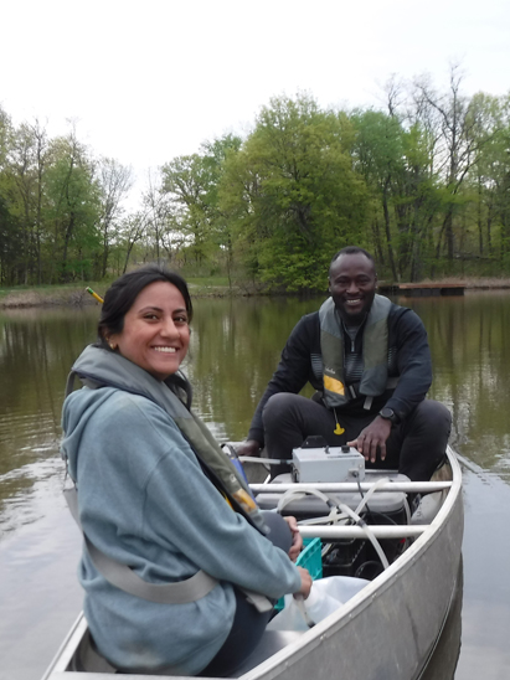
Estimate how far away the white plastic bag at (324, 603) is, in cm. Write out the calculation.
Endpoints: (268, 630), (356, 578)
Actual size ~ 33.5 cm
Size in pixels = sqrt((356 - 268)**2 + (630 - 578)**2) = 102 px
Focal length ~ 820 px
Depth = focal length * actual size / size in pixels = 820 * 33.5 / 102 = 269.3 cm
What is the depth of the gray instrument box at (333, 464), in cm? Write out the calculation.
Endpoints: (292, 465), (364, 463)
Actual size ~ 36.7 cm
Size in pixels = sqrt((364 - 292)**2 + (465 - 463)**2) = 72 px
Depth = focal length * actual size / size in pixels = 820 * 36.7 / 72 = 418.0 cm
